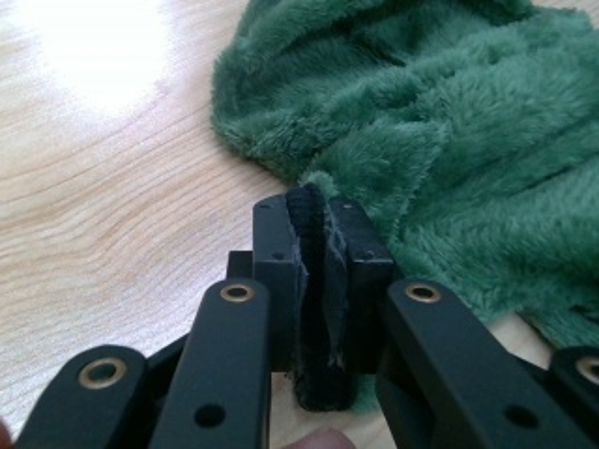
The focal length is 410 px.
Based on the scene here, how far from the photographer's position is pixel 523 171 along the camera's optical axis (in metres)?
0.121

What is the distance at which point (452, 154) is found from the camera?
115 millimetres

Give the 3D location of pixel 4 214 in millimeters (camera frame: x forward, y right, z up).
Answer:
(110, -86, 3)

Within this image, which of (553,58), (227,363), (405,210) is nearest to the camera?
(227,363)

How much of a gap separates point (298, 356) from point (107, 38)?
5.49 inches

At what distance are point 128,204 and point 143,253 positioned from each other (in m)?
0.017

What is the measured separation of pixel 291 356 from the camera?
7.9cm

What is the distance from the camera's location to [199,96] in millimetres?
143

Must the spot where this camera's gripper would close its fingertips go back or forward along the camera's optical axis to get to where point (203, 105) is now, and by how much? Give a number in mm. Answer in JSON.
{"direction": "forward", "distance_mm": 27}

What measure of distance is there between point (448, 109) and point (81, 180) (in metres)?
0.110

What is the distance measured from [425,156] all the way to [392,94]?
0.085 feet

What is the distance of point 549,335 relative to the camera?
11.2cm

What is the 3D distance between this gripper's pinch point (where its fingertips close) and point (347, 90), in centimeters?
5.1

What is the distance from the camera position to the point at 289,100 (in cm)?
13.9

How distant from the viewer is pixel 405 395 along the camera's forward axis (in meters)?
0.070

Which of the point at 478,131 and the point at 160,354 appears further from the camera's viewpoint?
the point at 478,131

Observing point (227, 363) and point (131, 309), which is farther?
point (131, 309)

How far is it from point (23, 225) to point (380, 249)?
0.100 metres

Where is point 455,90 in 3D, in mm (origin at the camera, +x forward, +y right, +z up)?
(119, 44, 38)

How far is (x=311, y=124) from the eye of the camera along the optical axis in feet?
0.401

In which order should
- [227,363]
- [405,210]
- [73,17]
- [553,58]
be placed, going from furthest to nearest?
[73,17], [553,58], [405,210], [227,363]

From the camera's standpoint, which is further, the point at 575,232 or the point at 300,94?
the point at 300,94

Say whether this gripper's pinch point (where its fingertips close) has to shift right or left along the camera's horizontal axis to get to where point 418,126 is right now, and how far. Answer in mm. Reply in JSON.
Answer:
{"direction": "right", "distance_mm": 32}

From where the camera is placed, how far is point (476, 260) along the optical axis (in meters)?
0.110

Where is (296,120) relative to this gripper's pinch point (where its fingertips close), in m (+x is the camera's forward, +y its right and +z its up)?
(0.011, -0.001, 0.039)

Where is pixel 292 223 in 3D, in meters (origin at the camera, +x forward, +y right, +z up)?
(0.091, -0.002, 0.000)

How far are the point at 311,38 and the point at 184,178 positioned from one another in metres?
0.067
